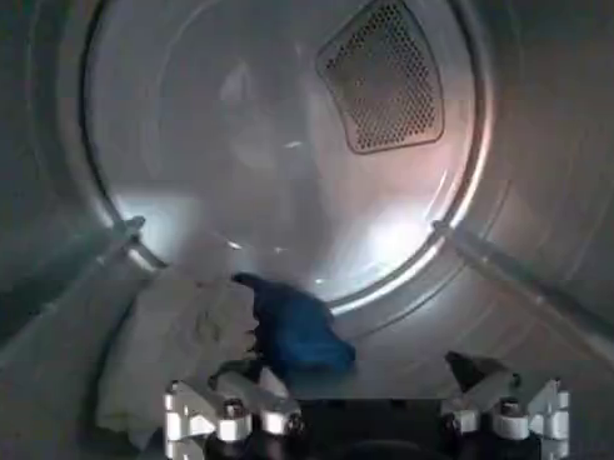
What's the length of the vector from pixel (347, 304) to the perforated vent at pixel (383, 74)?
Close to 3.3 cm.

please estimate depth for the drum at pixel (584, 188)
4.1 cm.

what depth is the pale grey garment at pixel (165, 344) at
Estimated at 4.3 cm.

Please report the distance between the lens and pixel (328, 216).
It's 6.0 cm away.

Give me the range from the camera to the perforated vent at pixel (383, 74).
5.5 cm.

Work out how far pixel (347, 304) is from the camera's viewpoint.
It's roughly 6.0 cm from the lens.

